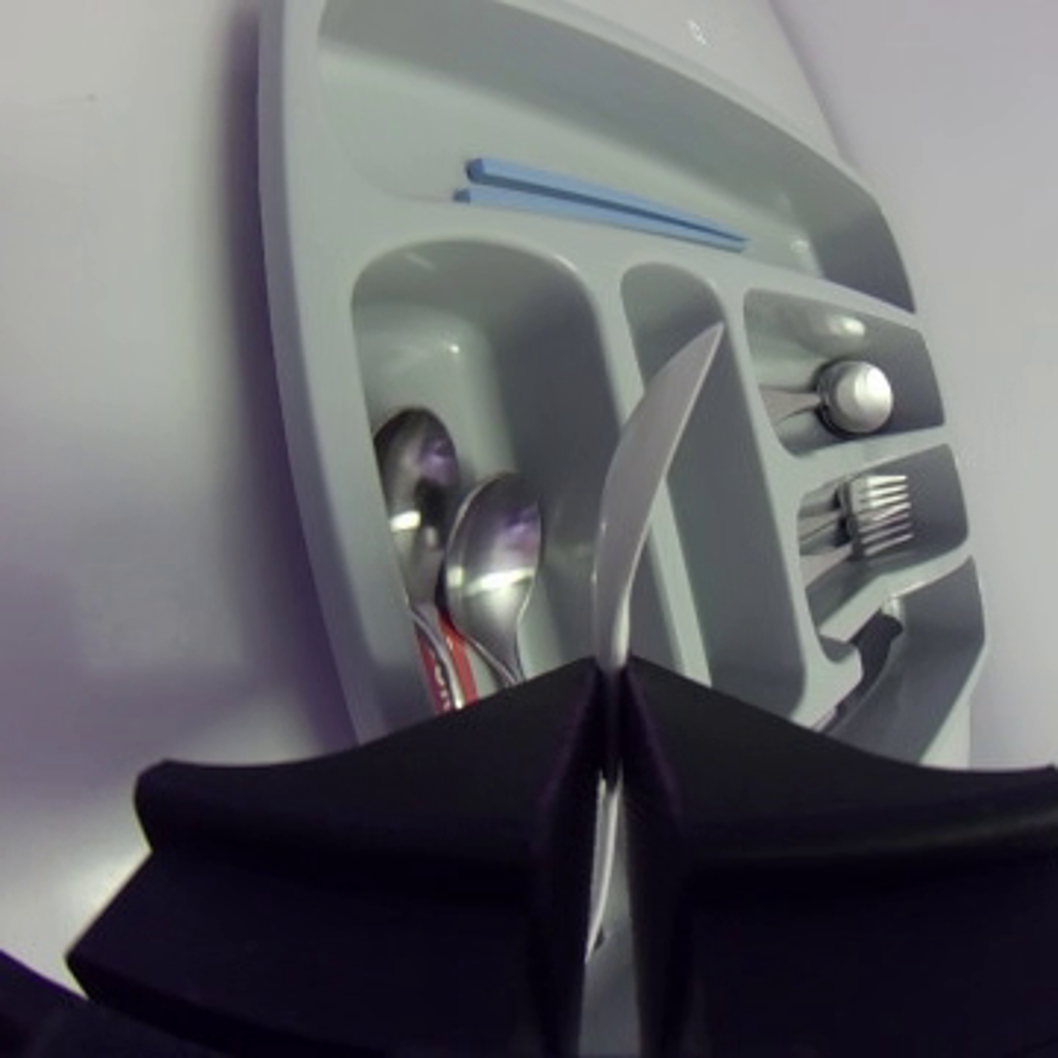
how long is the spoon near column 492, row 559
a. 0.038 m
b. 0.027 m
a
Depth of the spoon near column 492, row 559 from the viewer?
a. 0.320 m
b. 0.214 m
c. 0.478 m
d. 0.143 m
d
